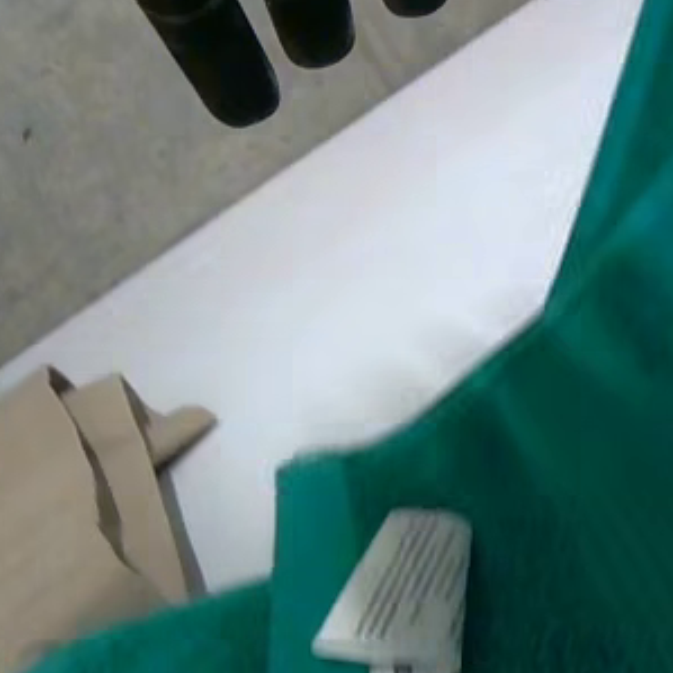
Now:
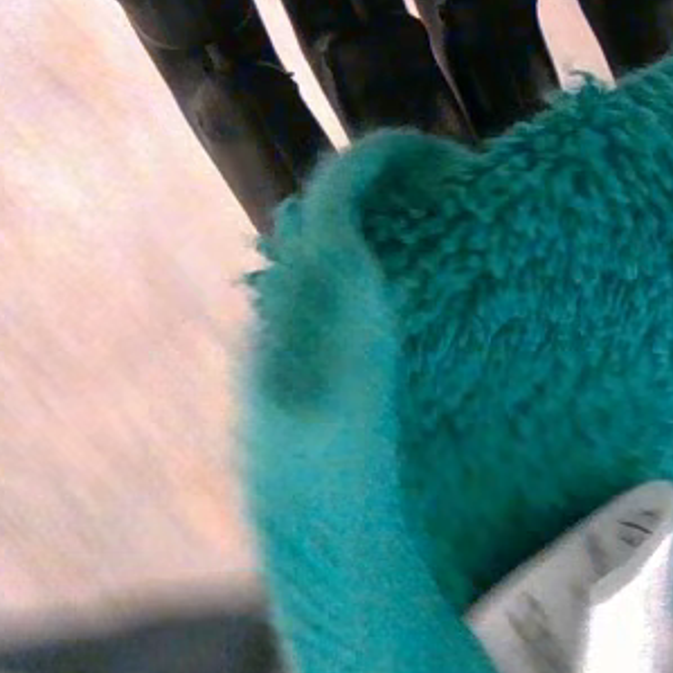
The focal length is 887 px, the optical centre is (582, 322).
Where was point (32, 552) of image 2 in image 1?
out of view
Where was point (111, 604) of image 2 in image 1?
out of view
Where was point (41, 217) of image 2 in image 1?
out of view
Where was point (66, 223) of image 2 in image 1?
out of view
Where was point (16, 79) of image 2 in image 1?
out of view
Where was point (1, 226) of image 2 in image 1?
out of view
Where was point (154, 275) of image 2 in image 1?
out of view
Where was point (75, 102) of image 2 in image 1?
out of view
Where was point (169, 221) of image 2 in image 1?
out of view
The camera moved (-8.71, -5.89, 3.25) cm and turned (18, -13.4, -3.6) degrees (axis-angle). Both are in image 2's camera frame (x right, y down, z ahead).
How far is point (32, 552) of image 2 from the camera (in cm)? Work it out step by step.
Match in image 1: out of view, so can't triangulate
Estimated depth ≈ 48.0 cm
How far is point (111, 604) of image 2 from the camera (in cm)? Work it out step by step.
Match in image 1: out of view, so can't triangulate
Estimated depth ≈ 49.1 cm
